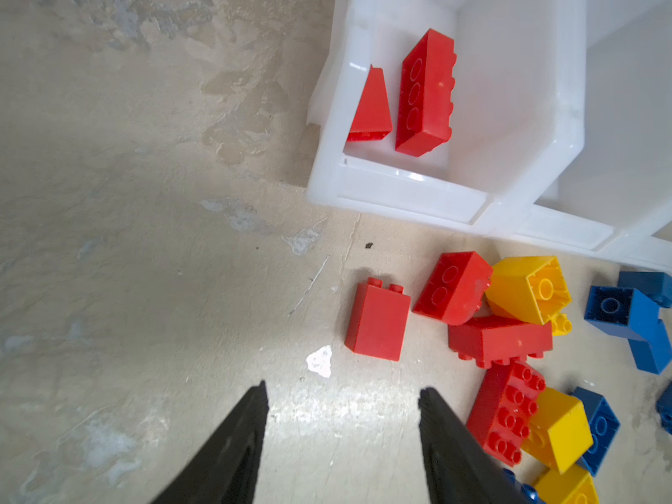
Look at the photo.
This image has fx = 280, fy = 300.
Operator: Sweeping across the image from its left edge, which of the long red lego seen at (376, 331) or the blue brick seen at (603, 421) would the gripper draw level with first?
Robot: the long red lego
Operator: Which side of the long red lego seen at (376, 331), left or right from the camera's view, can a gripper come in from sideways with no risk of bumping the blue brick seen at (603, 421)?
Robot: left
